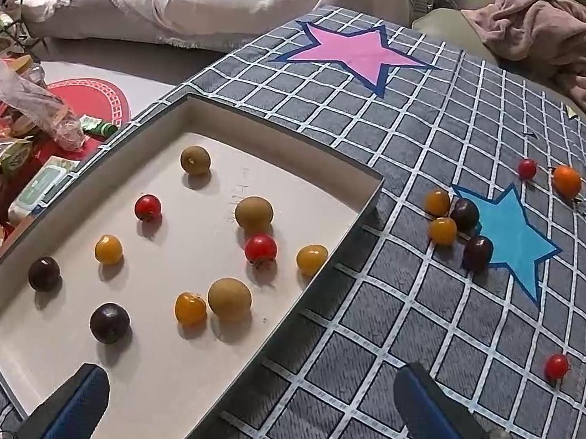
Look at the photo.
### Camera directions only: what left/right, up/down and forward/back move takes the blue star located at 518,245 to the shiny red tomato located at 260,248? Use centimetres.
left 23.4 cm; down 0.8 cm; back 0.9 cm

### As the camera sees it, how much left or right, up or down, and forward or back does the brownish round fruit located at 195,158 need to travel to get to the dull tan round fruit located at 229,298? Use centimetres.
right 3.3 cm; down 11.1 cm; back 6.2 cm

### Check this for me: is the dull tan round fruit located at 229,298 wider than 1 cm? Reply YES or NO.
YES

